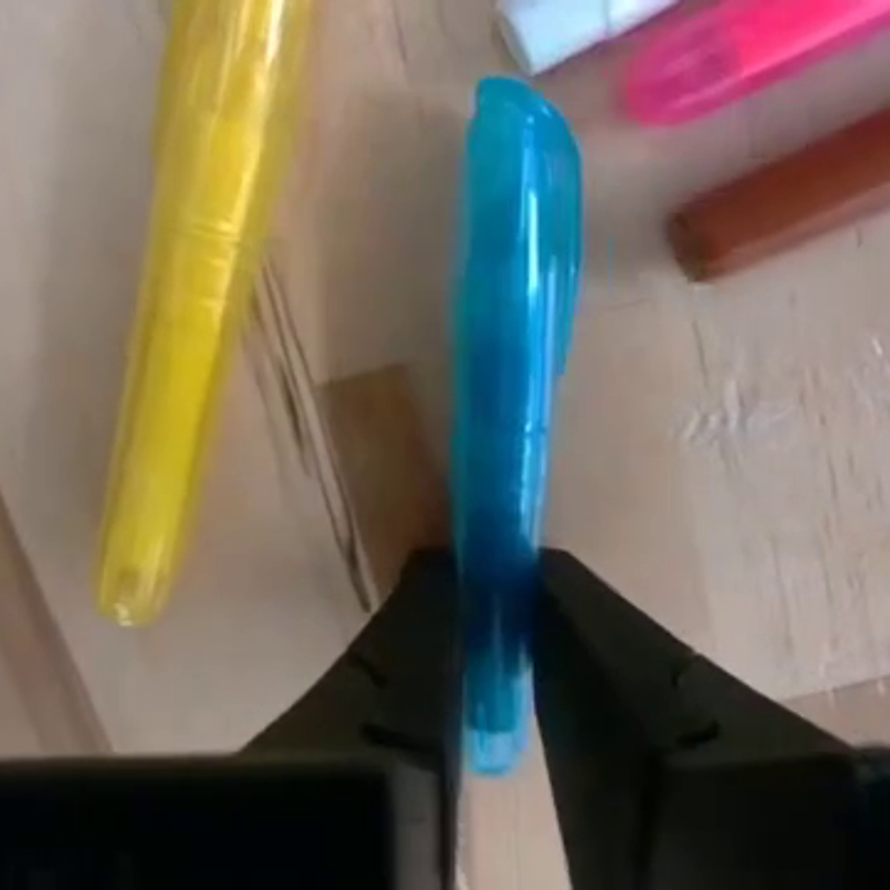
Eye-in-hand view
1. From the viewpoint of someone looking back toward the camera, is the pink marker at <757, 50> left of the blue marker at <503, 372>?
yes
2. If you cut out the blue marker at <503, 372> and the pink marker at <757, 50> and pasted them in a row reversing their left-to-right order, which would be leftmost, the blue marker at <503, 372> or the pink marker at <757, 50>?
the pink marker
